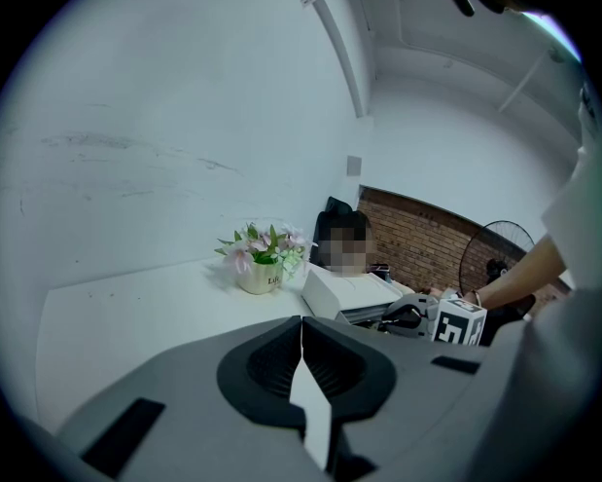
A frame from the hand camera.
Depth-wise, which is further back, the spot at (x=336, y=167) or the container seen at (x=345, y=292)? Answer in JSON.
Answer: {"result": "spot at (x=336, y=167)"}
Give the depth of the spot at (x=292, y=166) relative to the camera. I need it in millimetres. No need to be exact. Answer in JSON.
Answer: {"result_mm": 672}
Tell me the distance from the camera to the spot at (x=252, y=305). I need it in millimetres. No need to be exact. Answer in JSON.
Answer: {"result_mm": 302}
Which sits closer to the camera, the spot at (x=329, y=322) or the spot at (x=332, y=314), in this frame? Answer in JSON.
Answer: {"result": "spot at (x=329, y=322)"}
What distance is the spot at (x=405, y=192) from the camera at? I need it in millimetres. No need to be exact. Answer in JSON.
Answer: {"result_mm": 1339}
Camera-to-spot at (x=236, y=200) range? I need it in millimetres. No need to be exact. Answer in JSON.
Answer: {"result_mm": 469}
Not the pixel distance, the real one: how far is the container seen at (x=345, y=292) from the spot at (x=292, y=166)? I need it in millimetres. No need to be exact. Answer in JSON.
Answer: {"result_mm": 616}
